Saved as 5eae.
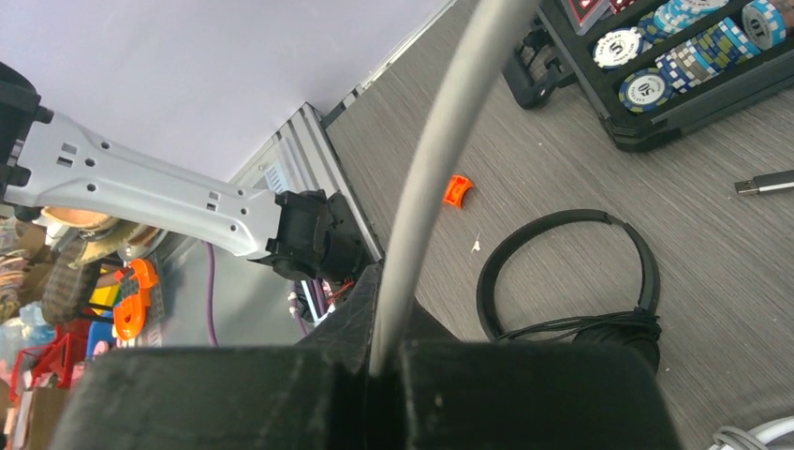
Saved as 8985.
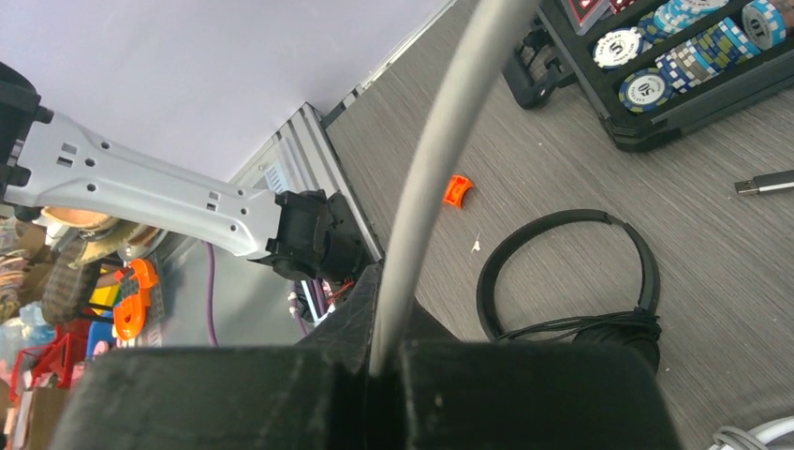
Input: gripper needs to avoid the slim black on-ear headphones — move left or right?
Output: left
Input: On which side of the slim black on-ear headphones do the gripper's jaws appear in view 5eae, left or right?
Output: left
